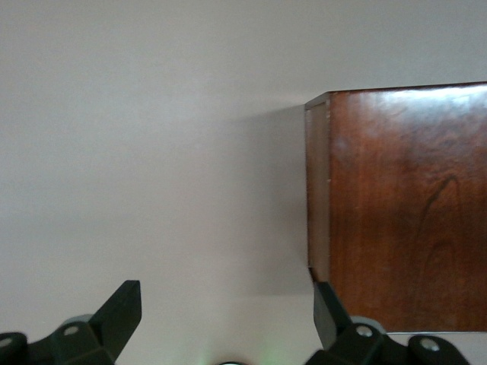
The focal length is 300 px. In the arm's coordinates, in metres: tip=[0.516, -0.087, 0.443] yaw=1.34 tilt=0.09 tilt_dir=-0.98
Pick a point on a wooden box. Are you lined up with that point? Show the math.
Wooden box: at (396, 156)
Going straight down, the gripper lands at: (254, 182)
Offset right in the image ≈ 0.191 m
Offset up in the image ≈ 0.062 m
Image right, in the arm's axes = (cos(yaw), sin(yaw)) = (cos(1.34), sin(1.34)) = (0.229, 0.973)
Image up, in the arm's axes = (-sin(yaw), cos(yaw)) = (-0.973, 0.229)
Move = offset right × image right + offset up × image up = 0.191 × (0.229, 0.973) + 0.062 × (-0.973, 0.229) = (-0.017, 0.200) m
Target = tip + move = (0.516, -0.087) + (-0.017, 0.200) = (0.499, 0.113) m
Distance to move = √((-0.017)² + 0.200²) = 0.201 m
Lined up (within 0.02 m)? 0.201 ≥ 0.02, so no
